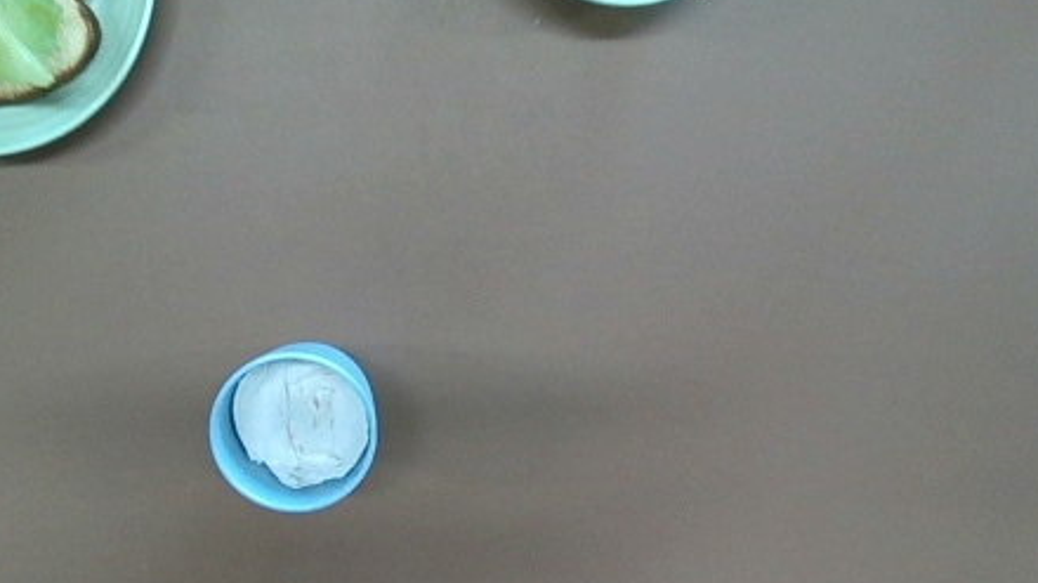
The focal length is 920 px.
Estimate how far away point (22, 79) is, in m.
0.43
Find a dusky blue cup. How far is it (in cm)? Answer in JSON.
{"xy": [248, 477], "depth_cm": 45.4}
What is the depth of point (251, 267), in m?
0.51
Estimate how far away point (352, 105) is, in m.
0.50
